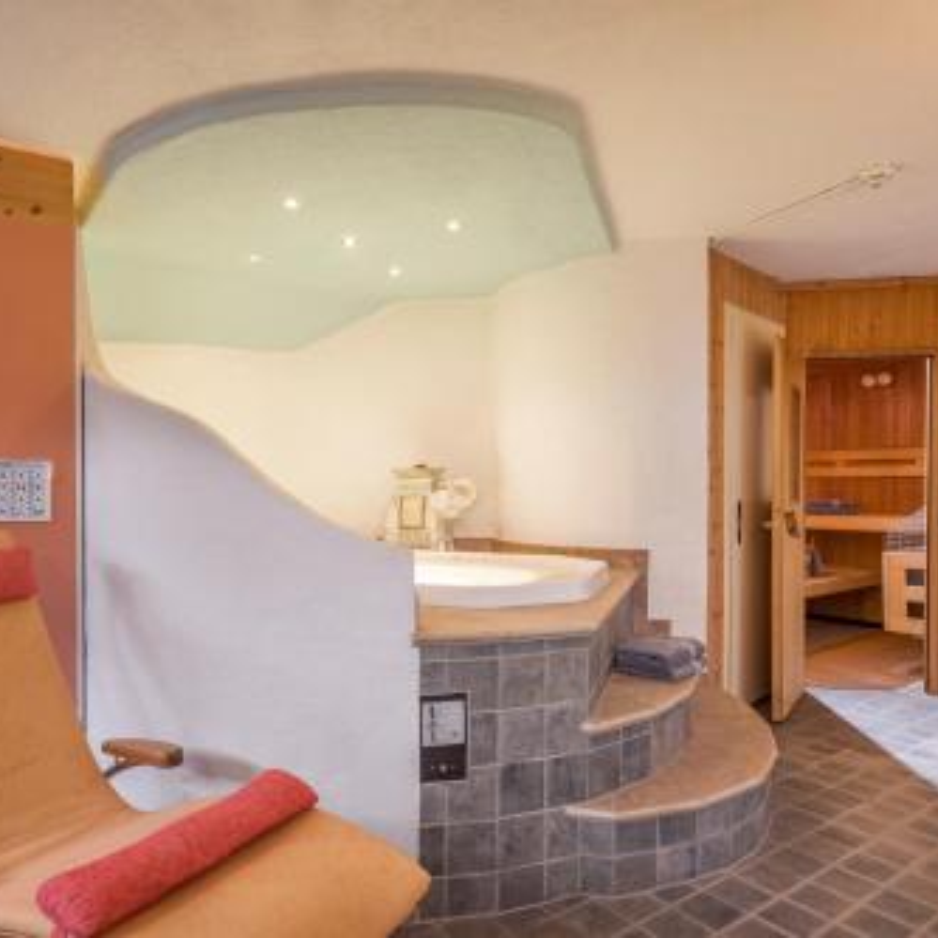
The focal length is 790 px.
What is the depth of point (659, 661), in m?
2.855
